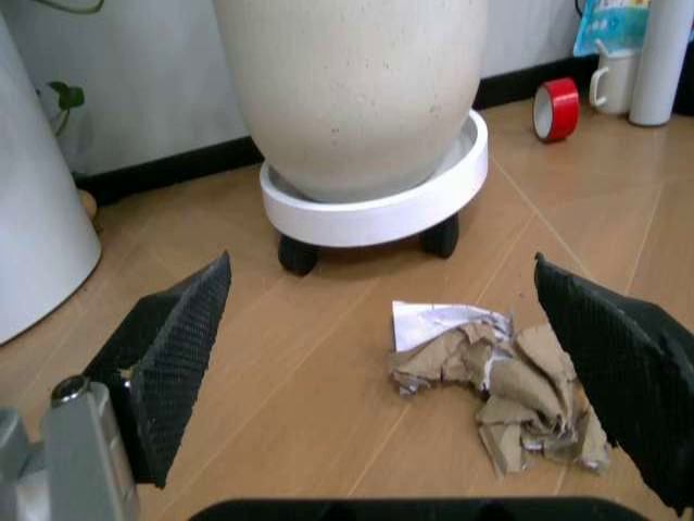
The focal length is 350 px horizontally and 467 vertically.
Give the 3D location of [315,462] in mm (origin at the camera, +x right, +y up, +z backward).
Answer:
(-33, -161, -371)

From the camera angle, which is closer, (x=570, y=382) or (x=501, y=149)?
(x=570, y=382)

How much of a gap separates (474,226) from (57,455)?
611 mm

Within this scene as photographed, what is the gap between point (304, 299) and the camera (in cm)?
55.7

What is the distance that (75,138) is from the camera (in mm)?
971

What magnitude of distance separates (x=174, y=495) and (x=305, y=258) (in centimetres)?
31.8

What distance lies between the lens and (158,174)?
3.334 ft

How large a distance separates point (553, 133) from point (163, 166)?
3.294 feet

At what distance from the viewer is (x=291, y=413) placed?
41.7 cm

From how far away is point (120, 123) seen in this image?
3.192 ft

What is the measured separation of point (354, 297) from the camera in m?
0.538

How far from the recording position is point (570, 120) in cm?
72.5

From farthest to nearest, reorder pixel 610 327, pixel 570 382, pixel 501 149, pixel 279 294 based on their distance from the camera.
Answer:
pixel 501 149 > pixel 279 294 > pixel 570 382 > pixel 610 327

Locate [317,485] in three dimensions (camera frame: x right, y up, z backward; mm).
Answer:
(-29, -171, -354)

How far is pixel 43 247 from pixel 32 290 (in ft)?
0.202

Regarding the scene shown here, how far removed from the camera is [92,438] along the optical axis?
6.3 cm

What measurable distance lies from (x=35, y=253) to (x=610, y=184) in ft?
3.386

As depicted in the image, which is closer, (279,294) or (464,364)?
(464,364)

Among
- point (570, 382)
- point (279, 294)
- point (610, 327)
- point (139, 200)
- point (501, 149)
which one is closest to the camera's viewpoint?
point (610, 327)

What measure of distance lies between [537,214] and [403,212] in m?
0.266

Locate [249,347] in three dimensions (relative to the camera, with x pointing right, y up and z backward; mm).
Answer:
(-141, -94, -508)

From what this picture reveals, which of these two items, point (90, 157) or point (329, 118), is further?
point (90, 157)

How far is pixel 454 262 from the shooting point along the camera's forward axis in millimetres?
552
